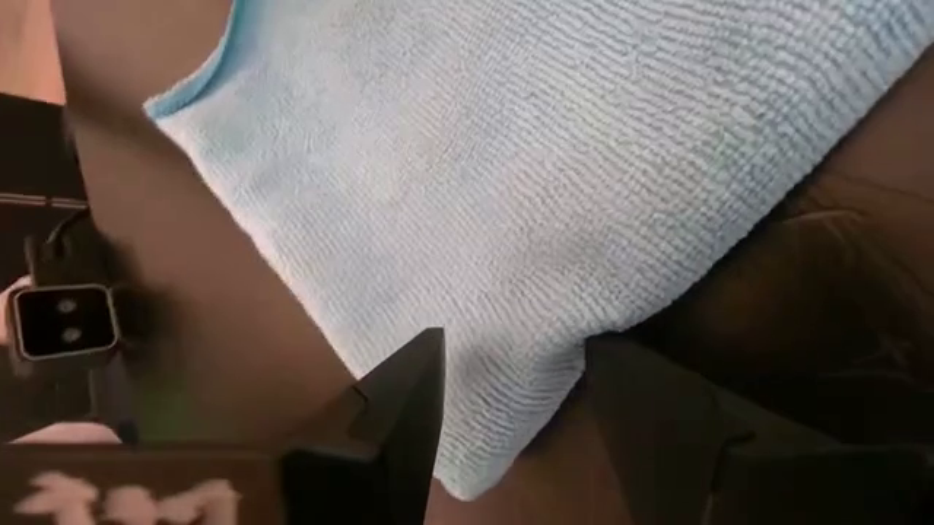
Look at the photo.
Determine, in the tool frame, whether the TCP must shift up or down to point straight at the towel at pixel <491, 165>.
up
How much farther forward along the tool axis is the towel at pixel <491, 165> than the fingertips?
roughly 0.022 meters
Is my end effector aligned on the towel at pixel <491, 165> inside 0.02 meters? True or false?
false
